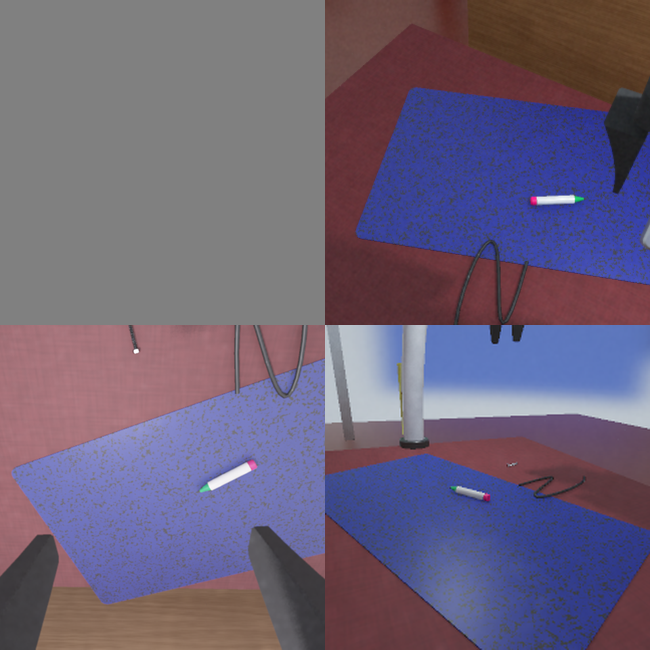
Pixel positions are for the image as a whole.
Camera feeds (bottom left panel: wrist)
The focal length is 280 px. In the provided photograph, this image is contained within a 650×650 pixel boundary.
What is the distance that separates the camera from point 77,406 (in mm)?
358

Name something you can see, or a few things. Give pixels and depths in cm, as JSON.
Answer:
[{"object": "marker", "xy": [229, 476], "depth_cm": 41.1}, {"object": "bolt", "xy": [133, 340], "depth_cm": 31.8}]

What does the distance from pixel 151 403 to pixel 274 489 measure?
0.23 m

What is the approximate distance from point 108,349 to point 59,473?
0.601ft

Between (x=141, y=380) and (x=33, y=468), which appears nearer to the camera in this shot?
(x=141, y=380)

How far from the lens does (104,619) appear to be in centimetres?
75.9

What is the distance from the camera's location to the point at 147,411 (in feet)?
1.21

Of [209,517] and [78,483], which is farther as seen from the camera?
[209,517]

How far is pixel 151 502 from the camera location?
1.452 ft

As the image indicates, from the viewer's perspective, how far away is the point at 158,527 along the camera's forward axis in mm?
471

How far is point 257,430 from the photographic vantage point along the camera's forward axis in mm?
389

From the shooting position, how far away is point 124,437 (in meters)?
0.38

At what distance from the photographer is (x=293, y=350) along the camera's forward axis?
1.116ft

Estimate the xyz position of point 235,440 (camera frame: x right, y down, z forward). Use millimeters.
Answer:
(100, -65, 395)

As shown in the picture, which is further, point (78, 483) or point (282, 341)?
point (78, 483)

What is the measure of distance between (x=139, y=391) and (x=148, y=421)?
41 millimetres

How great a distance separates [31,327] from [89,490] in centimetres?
22.0

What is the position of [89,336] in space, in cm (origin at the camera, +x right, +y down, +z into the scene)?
(-8.3, -17.2, 31.7)
